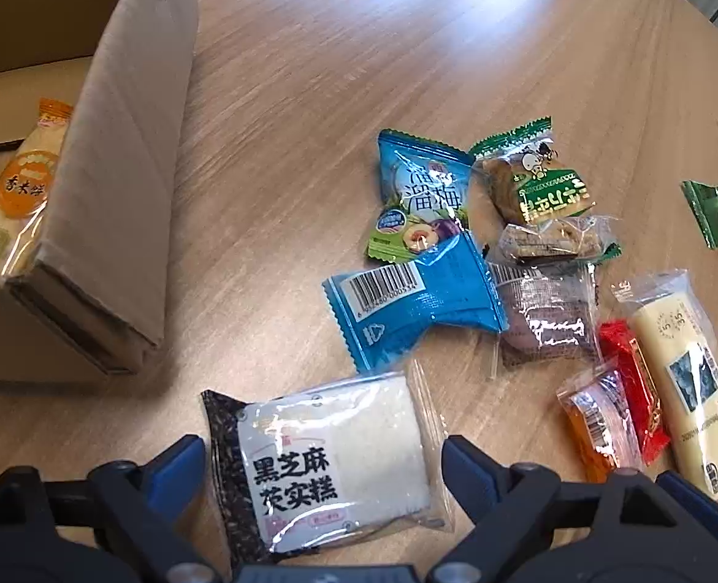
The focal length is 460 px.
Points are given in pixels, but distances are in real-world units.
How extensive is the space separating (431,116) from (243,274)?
0.458 feet

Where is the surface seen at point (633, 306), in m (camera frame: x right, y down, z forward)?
(0.142, 0.004, 0.206)

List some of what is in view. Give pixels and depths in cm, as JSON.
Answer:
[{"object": "orange-labelled snack", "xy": [14, 200], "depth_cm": 13.7}, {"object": "blue barcode packet", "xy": [411, 303], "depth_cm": 17.2}, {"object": "cardboard box", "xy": [122, 181], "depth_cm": 11.2}, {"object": "white rice-cake packet", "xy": [330, 470], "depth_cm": 14.0}]

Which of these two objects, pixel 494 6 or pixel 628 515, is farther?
pixel 494 6

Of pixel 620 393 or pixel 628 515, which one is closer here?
pixel 628 515

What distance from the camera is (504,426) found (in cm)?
18.1

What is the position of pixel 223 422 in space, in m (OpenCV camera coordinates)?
(-0.044, 0.042, 0.140)

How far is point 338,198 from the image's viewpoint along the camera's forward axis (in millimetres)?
207

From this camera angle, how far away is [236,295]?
180 mm

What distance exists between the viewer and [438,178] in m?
0.205

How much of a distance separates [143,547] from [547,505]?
76 mm

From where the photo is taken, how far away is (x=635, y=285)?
0.212 m

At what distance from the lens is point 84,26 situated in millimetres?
191

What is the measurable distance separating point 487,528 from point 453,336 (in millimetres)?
123

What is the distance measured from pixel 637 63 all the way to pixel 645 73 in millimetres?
14

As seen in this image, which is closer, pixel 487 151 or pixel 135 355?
pixel 135 355

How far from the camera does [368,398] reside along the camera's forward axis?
0.154 metres

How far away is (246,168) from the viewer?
0.205 m
